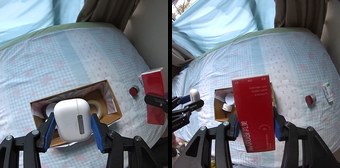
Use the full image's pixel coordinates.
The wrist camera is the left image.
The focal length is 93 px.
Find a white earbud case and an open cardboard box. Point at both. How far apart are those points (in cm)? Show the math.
White earbud case: pixel (72, 119), depth ≈ 9.5 cm
Open cardboard box: pixel (112, 99), depth ≈ 35.4 cm
Gap in the image plane ≈ 16.0 cm
Depth gap = 35.4 - 9.5 = 25.9 cm
Distance = sqrt(gap in the image plane^2 + depth gap^2) = sqrt(16.0^2 + 25.9^2) = 30.4 cm
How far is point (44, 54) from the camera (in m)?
0.470
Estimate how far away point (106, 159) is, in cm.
34.7
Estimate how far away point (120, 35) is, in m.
0.595
